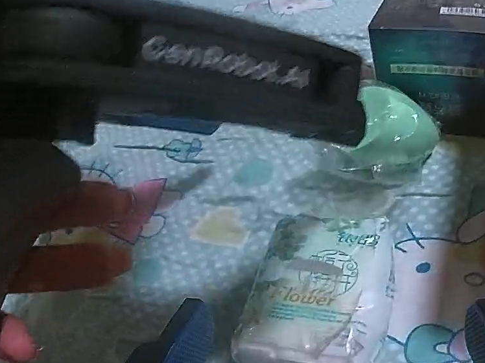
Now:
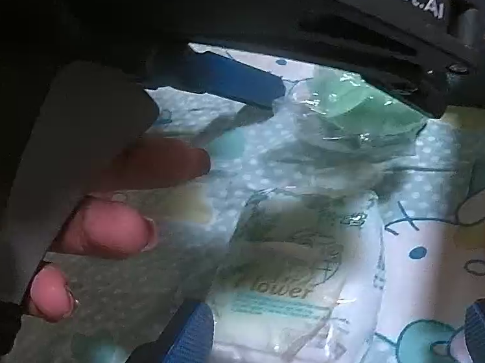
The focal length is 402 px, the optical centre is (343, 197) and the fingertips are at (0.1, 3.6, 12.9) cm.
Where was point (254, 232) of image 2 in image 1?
[285, 252]
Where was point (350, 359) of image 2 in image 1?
[366, 356]
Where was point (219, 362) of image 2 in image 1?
[256, 360]
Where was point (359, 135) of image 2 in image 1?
[372, 166]
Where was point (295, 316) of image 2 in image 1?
[322, 320]
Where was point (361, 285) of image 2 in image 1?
[375, 295]
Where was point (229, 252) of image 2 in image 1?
[264, 268]
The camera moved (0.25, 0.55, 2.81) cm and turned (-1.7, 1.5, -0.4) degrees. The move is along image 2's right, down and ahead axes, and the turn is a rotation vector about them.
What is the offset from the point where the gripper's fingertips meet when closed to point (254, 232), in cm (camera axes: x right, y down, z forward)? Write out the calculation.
Match in image 1: (285, 252)
Lens distortion: small
Corrected for the turn = (285, 252) rotated by (1.7, -1.5, 0.4) degrees = (274, 240)
Disparity in x = 274 - 254 = 20 px
Pixels from centre = 274 - 343 = -69 px
Depth = (focal length × move right - pixels from centre × move ahead) / disparity = (402 × 0.25 - (-69) × 2.81) / 20 = (100.5 - (-193.89)) / 20 = 294.39 / 20 = 14.7 cm
Right of the camera = (x - centre x) × depth / focal length = (254 - 343) × 14.7 / 402 = -3.3 cm
Down from the camera = (y - centre y) × depth / focal length = (232 - 197) × 14.7 / 402 = 1.3 cm
Offset = (right, down, depth) - fingertips = (-3.3, 1.3, 14.7) - (0.1, 3.6, 12.9) = (-3.4, -2.3, 1.8) cm
Between the fingers? no
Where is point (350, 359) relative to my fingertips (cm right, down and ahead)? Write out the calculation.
Match in image 1: (366, 356)
Lens distortion: too large to triangulate
Depth ≈ 11.6 cm
Right of the camera ≈ 0.2 cm
Down from the camera ≈ 5.0 cm
Offset = (right, down, depth) - fingertips = (0.2, 5.0, 11.6) - (0.1, 3.6, 12.9) = (0.1, 1.4, -1.3) cm
Between the fingers? yes
